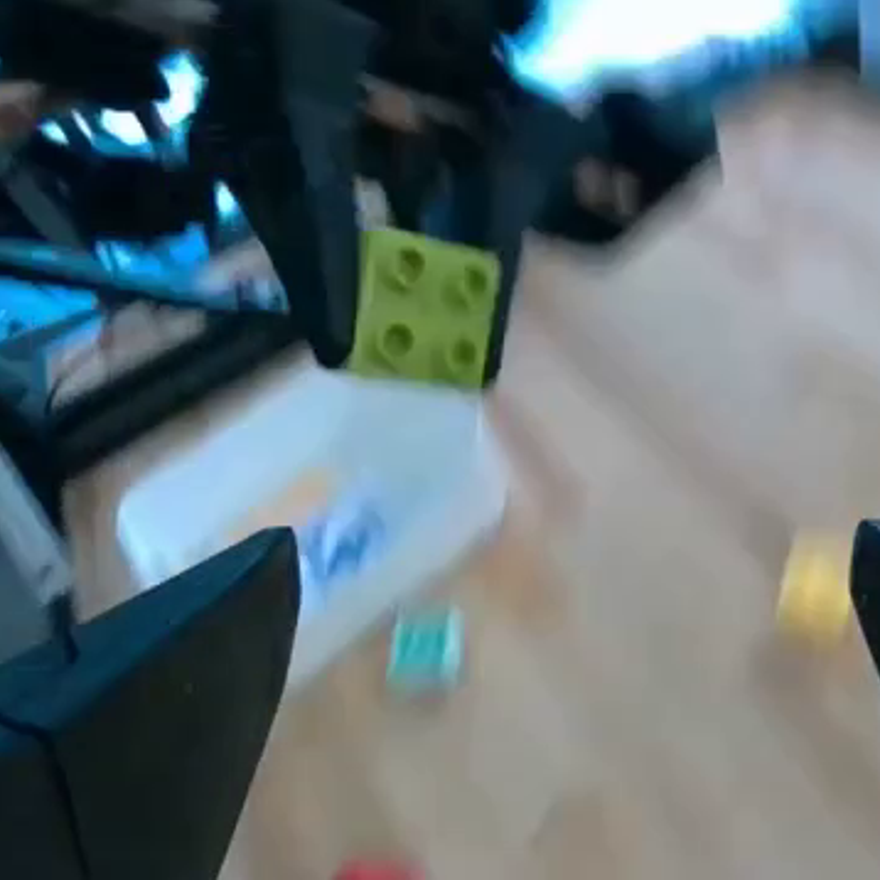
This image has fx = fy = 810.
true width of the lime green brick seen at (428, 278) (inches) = 1.1
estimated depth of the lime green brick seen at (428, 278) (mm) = 172
